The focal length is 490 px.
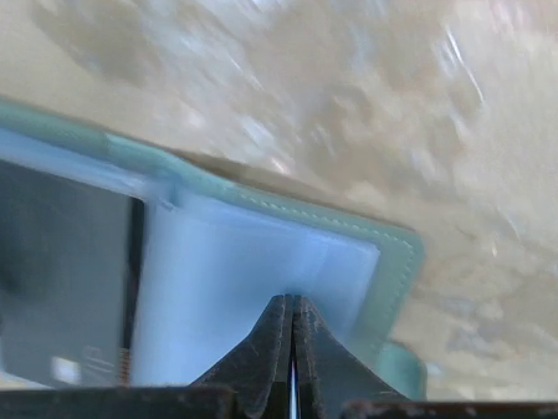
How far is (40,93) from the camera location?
0.15m

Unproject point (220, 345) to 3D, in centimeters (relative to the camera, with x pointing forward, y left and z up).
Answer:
(16.6, 2.0, -4.7)

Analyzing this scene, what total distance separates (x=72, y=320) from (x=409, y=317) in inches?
4.68

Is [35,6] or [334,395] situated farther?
[35,6]

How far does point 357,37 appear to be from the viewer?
12.8 centimetres

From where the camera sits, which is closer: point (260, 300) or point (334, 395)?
point (334, 395)

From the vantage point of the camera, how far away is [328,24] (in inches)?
5.06

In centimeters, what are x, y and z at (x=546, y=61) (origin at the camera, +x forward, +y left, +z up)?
(12.2, -6.7, 3.7)

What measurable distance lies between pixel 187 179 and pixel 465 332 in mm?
101

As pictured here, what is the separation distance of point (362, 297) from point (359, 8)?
0.274 feet

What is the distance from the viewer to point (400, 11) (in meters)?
0.12

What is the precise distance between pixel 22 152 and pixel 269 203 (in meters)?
0.08

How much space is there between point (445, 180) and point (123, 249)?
0.339ft

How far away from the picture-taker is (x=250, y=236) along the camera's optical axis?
151 mm

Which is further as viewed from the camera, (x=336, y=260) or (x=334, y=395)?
(x=336, y=260)

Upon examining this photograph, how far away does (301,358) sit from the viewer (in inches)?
3.70

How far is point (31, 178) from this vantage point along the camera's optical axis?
0.16 meters

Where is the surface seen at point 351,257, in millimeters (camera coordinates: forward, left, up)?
(149, -22, -15)

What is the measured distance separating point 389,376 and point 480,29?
0.11 m

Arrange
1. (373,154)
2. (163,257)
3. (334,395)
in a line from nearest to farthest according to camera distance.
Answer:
(334,395), (373,154), (163,257)

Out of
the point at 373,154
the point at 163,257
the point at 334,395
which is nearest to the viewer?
the point at 334,395

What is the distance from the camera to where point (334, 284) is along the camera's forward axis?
153mm

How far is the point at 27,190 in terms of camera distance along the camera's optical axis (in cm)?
16.1
